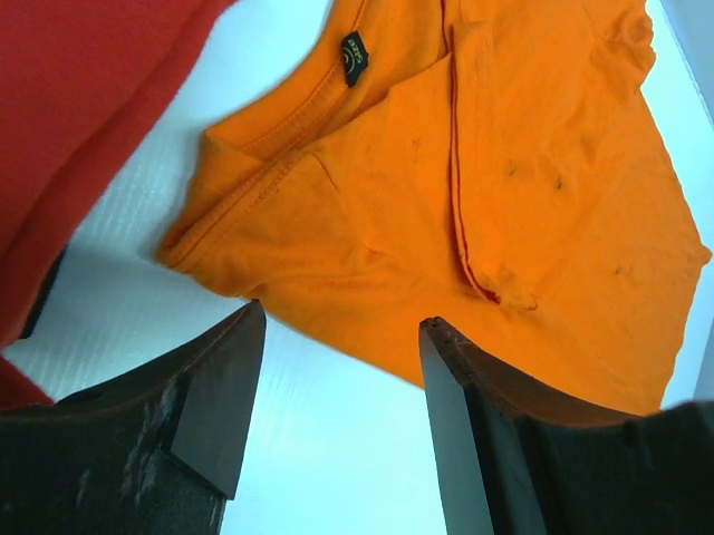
Q: How far is the orange t-shirt near [446, 201] from me, looking through this camera?
A: About 24.9 cm
Q: How far is the point at [175, 244] from me, looking through this camera?
A: About 16.3 cm
Q: How far is the point at [694, 357] from me, looking through this camera?
A: About 61.2 cm
Q: How far is the point at [271, 196] from me, looking through this camera?
A: About 17.7 cm
Q: How far is the point at [537, 164] from me, looking through this camera?
A: About 30.5 cm
Q: How far is the point at [263, 408] from me, looking through this camera?
A: About 20.2 cm
Q: Of the two, the point at [671, 214] and the point at [312, 478], which one is farther back?
A: The point at [671, 214]
Q: Calculate the distance from the orange t-shirt near [446, 201] to the point at [271, 196].
A: About 11.2 cm
